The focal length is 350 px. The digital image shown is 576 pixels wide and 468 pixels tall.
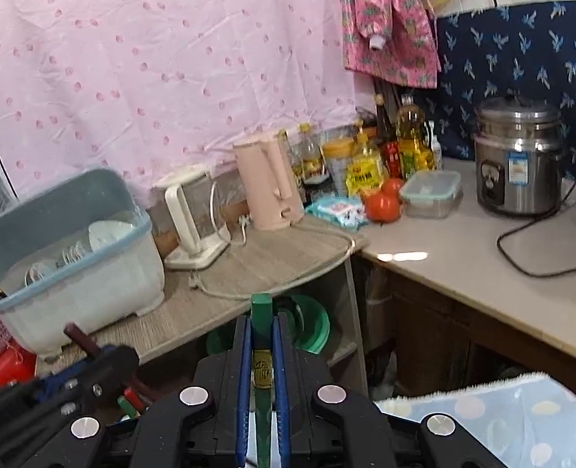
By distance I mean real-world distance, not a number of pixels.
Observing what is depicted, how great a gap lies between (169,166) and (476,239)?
0.788 meters

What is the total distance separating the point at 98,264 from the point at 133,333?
162 mm

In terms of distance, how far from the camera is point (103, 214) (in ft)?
2.547

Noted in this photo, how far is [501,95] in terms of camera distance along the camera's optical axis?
2.892ft

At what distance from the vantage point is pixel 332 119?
1.170 metres

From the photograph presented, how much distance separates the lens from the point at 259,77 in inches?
38.49

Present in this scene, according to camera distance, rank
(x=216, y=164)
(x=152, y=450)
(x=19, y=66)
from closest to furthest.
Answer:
(x=152, y=450) → (x=19, y=66) → (x=216, y=164)

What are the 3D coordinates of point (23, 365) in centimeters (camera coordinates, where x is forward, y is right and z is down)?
(63.0, -63.5, 31.8)

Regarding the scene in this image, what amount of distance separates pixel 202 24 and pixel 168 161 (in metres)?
0.405

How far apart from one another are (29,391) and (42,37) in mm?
874

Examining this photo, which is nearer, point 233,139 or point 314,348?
point 314,348

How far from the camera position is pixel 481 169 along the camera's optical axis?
2.486ft

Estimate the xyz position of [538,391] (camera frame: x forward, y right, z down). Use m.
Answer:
(0.378, 0.370, 0.224)

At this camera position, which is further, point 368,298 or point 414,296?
point 368,298

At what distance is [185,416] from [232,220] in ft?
3.229

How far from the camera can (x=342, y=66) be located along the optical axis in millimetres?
1111

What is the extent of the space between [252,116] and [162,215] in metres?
0.392

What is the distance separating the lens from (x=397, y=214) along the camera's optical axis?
0.888 meters

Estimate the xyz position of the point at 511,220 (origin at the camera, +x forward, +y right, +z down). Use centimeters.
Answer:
(74.3, 55.4, -3.4)

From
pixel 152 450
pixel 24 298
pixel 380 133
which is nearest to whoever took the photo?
pixel 152 450

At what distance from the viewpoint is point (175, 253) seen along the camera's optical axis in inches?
35.30

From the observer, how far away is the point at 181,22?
80.2 cm

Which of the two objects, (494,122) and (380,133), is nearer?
(494,122)
